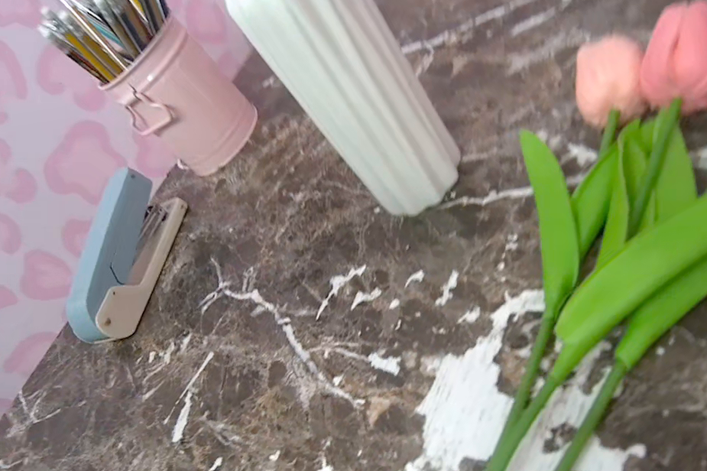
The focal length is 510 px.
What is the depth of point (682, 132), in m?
0.248
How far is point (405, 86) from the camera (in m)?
0.269
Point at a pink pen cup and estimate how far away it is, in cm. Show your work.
Position in the image: (186, 106)
Endpoints: (152, 135), (218, 71)
Size in the image = √((218 − 152)² + (135 − 71)²) = 92 px
True size ≈ 8.4 cm
Distance from the camera = focal length × true size ÷ size in the image = 510 × 8.4 ÷ 92 = 46.6 cm
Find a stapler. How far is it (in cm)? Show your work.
Position in the image: (131, 237)
Endpoints: (88, 341), (152, 185)
Size in the image = √((152 − 88)² + (341 − 185)²) = 169 px
True size ≈ 14.6 cm
Distance from the camera = focal length × true size ÷ size in the image = 510 × 14.6 ÷ 169 = 44.1 cm
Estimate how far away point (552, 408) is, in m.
0.215
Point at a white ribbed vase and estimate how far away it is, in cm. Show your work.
Position in the image: (299, 1)
Endpoints: (270, 66), (372, 0)
Size in the image = √((372 − 270)² + (66 − 0)²) = 121 px
True size ≈ 5.6 cm
Distance from the camera = focal length × true size ÷ size in the image = 510 × 5.6 ÷ 121 = 23.6 cm
